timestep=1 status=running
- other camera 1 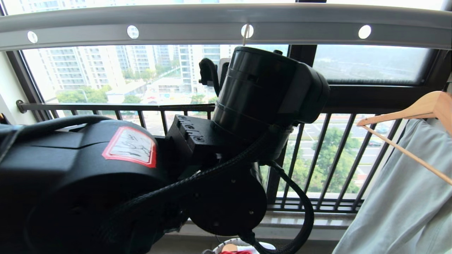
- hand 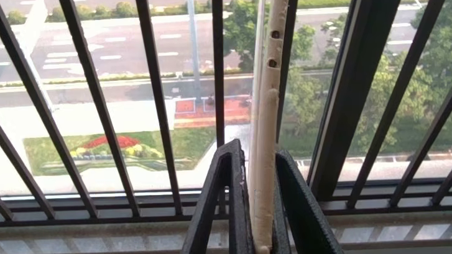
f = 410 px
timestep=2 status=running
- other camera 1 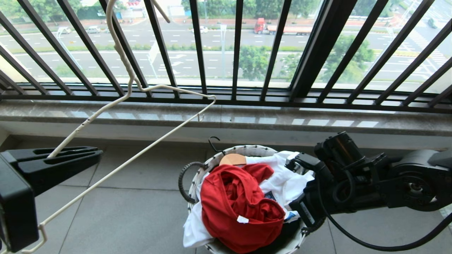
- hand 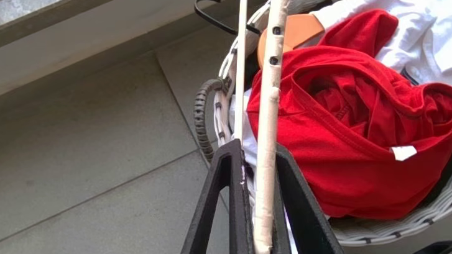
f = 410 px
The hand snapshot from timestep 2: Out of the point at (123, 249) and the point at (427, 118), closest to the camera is the point at (427, 118).
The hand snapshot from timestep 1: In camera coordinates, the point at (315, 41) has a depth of 33.3 in.
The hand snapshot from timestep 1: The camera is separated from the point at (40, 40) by 31.3 in.
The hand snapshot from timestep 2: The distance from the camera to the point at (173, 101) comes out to 35.2 in.
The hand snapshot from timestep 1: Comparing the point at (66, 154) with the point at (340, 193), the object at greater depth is the point at (340, 193).
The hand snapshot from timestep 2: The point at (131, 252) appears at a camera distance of 32.2 in.
